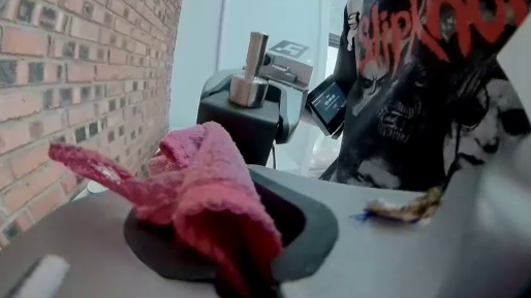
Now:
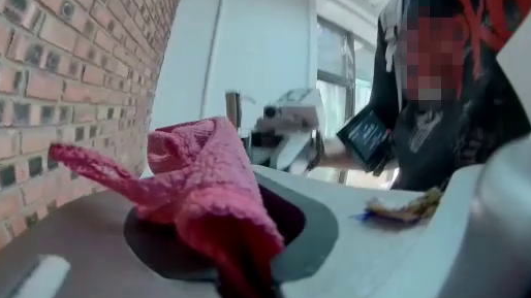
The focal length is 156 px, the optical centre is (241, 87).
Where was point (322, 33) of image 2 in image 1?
out of view
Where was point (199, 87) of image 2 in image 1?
[212, 57]
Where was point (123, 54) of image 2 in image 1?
[139, 35]
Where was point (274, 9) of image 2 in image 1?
out of view
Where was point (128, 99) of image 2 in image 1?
[149, 73]
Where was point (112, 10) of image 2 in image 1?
[124, 0]
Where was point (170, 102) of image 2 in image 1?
[186, 70]
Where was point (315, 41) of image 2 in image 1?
[328, 3]
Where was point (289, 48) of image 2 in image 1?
[299, 16]
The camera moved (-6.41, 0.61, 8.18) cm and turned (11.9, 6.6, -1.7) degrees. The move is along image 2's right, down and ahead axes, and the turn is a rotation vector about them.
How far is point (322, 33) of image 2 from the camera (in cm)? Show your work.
In image 1: out of view, so can't triangulate
Estimated depth ≈ 204.3 cm
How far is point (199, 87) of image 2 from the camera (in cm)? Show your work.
In image 1: (212, 57)
Lens distortion: small
With the camera's turn undone = (212, 57) rotated by (-11.9, -6.6, 1.7) degrees = (194, 88)
Shift in x = 194 - 199 = -5 px, too small to triangulate
Estimated depth ≈ 122.8 cm
